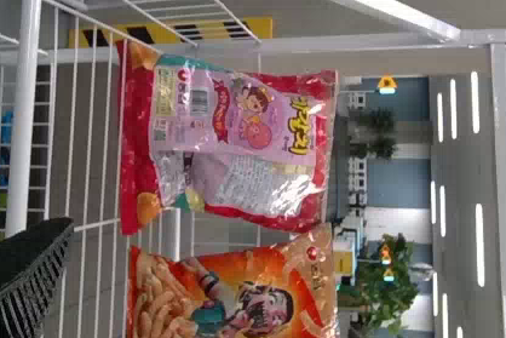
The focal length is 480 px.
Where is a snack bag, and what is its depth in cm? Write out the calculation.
Pixel: (234, 324)
Opposite edges: (127, 326), (336, 307)
Apparent span = √((336 − 127)² + (326 − 307)²) = 210 px
Physical span ≈ 20.3 cm
Distance from the camera = focal length × physical span / apparent span = 480 × 20.3 / 210 = 46.4 cm
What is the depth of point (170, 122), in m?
0.424
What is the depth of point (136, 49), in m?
0.440
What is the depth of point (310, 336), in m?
0.465
